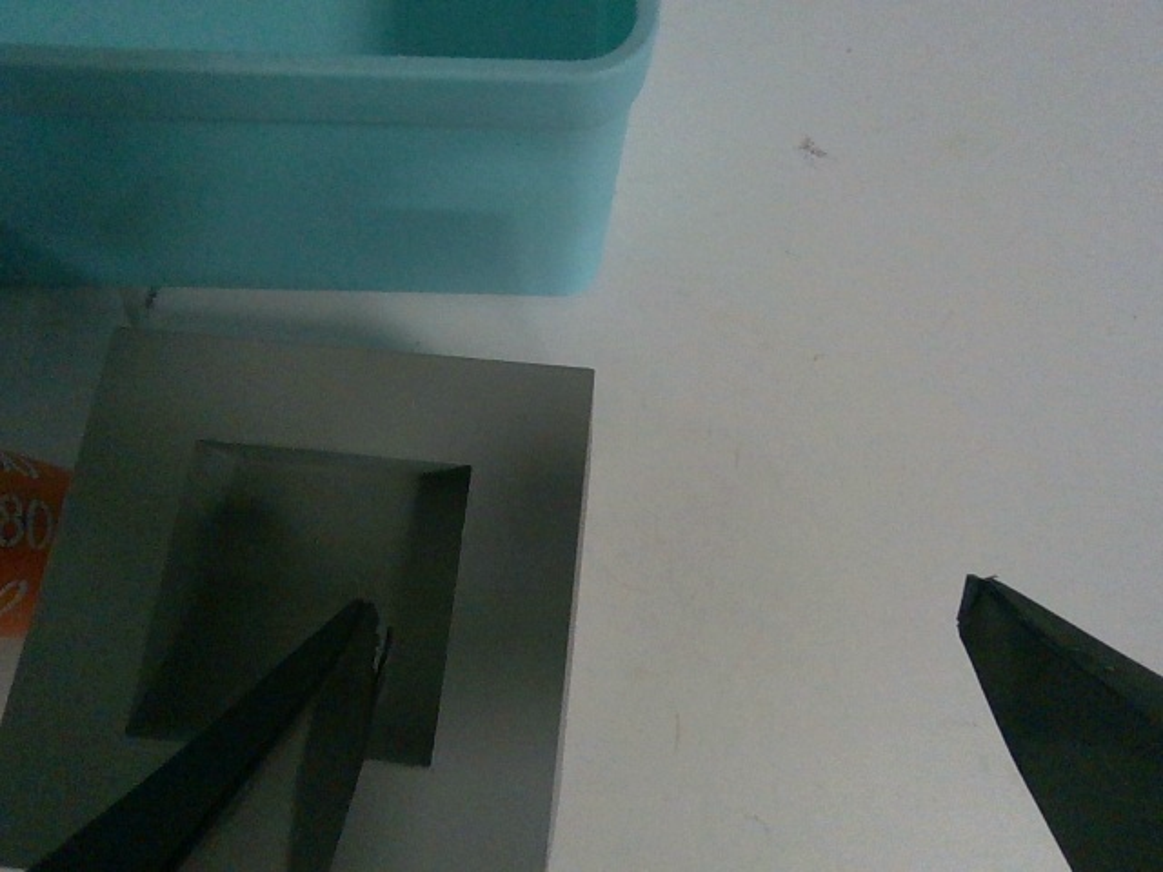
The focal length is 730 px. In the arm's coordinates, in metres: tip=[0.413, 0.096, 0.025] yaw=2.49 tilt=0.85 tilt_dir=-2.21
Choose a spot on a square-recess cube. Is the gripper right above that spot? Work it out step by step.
Square-recess cube: pixel (518, 545)
Spot straight below the gripper: (610, 649)
Gap right in the picture ≈ -0.020 m
Gap up in the picture ≈ 0.013 m
Picture right, in the arm's axes = (cos(yaw), sin(yaw)) = (cos(2.49), sin(2.49)) = (-0.795, 0.606)
Picture up, in the arm's axes = (-sin(yaw), cos(yaw)) = (-0.606, -0.795)
Move = gap right * picture right + gap up * picture up = -0.020 * (-0.795, 0.606) + 0.013 * (-0.606, -0.795) = (0.008, -0.022) m
Goal = tip + move = (0.413, 0.096) + (0.008, -0.022) = (0.421, 0.074) m
Length of the move = sqrt(0.008^2 + (-0.022)^2) = 0.023 m
Lined up (within 0.02 m)? 0.023 >= 0.02, so no
